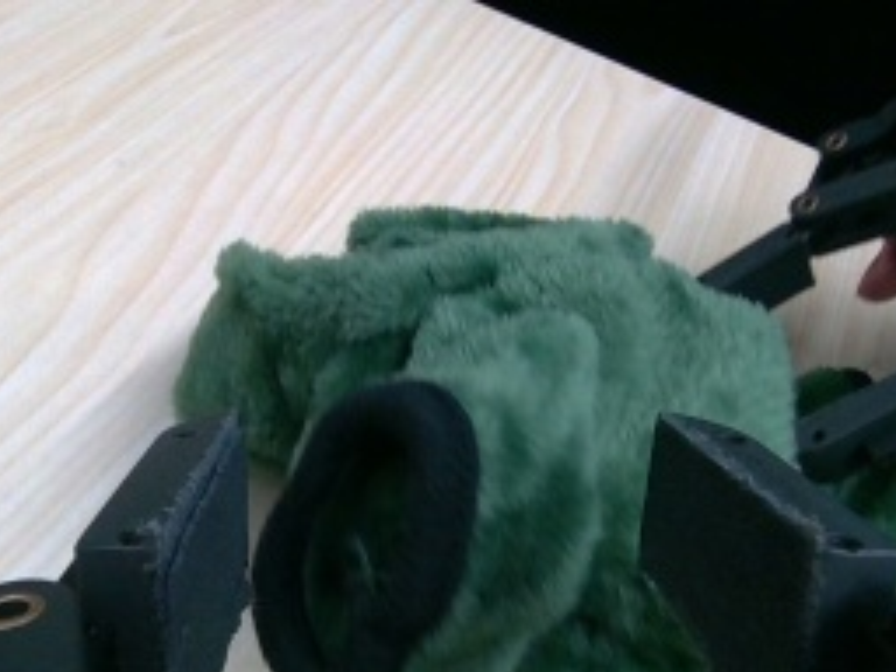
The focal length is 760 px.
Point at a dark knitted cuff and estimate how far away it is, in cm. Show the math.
Location: (362, 544)
Endpoints: (280, 498), (455, 585)
Span in pixels = √((455 − 280)² + (585 − 498)²) = 195 px
Actual span ≈ 2.8 cm
Distance from the camera = focal length × actual span / span in pixels = 760 × 2.8 / 195 = 10.9 cm
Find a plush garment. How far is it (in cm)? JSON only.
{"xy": [449, 365], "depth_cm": 13.2}
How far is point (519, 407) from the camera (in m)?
0.125
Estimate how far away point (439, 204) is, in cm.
28.7
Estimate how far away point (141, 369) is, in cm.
22.2
